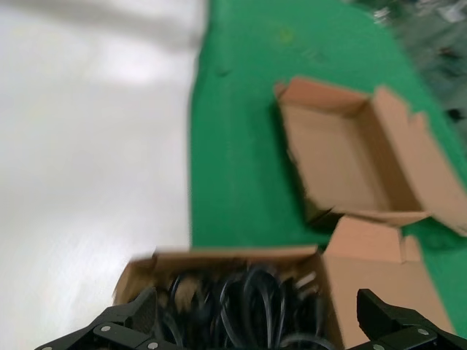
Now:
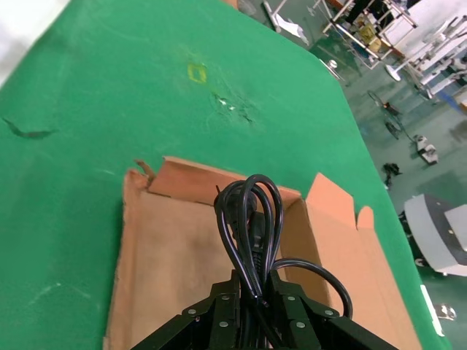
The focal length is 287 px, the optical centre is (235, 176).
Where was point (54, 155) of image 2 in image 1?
[232, 86]
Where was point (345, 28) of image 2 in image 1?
out of view
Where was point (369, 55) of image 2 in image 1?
[416, 1]
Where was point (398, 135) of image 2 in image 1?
[459, 81]
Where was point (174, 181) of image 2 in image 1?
[295, 93]
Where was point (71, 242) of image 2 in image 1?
[253, 124]
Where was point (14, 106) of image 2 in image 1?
[212, 62]
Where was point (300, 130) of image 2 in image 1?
[360, 67]
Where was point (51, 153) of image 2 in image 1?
[230, 85]
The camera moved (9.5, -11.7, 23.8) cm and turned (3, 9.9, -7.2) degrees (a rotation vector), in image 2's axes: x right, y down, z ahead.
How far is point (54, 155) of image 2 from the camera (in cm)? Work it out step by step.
Match in image 1: (232, 86)
Lens distortion: small
Corrected for the turn = (232, 86) rotated by (-3, -9.9, 7.2) degrees = (193, 98)
Disparity in x = 193 - 54 = 139 px
Pixels from centre = 193 - 235 = -42 px
Depth = (focal length * move right - pixels from centre * move ahead) / disparity = (287 * 9.5 - (-42) * 23.8) / 139 = (2726.5 - (-999.6)) / 139 = 3726.1 / 139 = 26.8 cm
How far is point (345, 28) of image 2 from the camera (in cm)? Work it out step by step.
Match in image 1: out of view, so can't triangulate
Depth ~ 406.5 cm
